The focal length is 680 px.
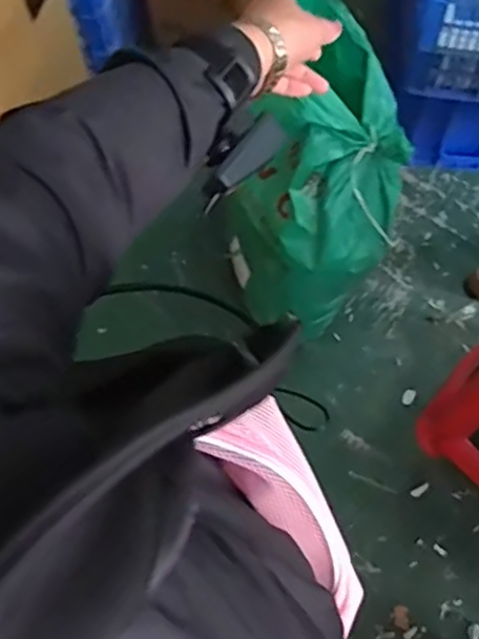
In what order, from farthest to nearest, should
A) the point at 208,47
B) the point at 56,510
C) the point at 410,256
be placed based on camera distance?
the point at 410,256
the point at 208,47
the point at 56,510

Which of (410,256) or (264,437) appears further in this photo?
(410,256)

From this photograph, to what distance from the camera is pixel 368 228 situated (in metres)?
1.240

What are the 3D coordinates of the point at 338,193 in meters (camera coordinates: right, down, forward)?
(0.178, -0.222, 1.190)

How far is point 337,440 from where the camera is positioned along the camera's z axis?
1.486 m

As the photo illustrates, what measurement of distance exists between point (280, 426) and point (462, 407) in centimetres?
86.8

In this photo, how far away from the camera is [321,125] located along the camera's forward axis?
3.744 feet

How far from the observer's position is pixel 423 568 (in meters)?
1.399

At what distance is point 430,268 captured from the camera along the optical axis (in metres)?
1.668

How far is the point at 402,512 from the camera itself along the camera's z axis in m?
1.442

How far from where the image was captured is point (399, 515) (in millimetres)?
1440

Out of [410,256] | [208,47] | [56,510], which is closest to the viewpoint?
[56,510]

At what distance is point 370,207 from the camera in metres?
1.216

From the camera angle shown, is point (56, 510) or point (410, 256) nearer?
point (56, 510)

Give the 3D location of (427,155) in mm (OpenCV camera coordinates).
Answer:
(497, -432, 1761)

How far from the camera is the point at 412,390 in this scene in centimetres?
153.7

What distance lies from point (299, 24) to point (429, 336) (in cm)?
117.9

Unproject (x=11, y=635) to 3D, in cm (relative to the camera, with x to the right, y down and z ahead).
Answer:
(-4.0, 5.6, 12.1)

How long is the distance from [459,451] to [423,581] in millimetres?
285

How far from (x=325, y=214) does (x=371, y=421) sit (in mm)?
540

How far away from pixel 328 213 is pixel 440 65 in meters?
0.464

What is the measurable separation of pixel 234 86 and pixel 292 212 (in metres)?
0.776
